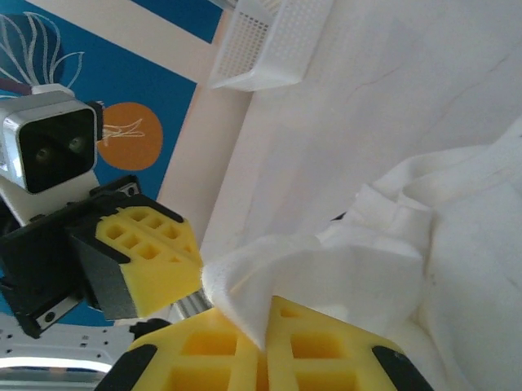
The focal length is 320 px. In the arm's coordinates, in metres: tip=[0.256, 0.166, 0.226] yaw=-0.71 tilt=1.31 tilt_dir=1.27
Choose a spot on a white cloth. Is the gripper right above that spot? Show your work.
White cloth: at (419, 266)
Spot straight below the gripper: (482, 352)
Error right in the picture ≈ -0.012 m
Error up in the picture ≈ 0.044 m
Picture right, in the arm's axes = (cos(yaw), sin(yaw)) = (cos(-0.71), sin(-0.71)) = (0.758, -0.652)
Picture up, in the arm's axes = (-sin(yaw), cos(yaw)) = (0.652, 0.758)
Move = error right × picture right + error up × picture up = -0.012 × (0.758, -0.652) + 0.044 × (0.652, 0.758) = (0.020, 0.041) m
New position = tip + move = (0.256, 0.166) + (0.020, 0.041) = (0.276, 0.207) m
Length of the move = √(0.020² + 0.041²) = 0.046 m
Lined up (within 0.02 m)? 0.046 ≥ 0.02, so no
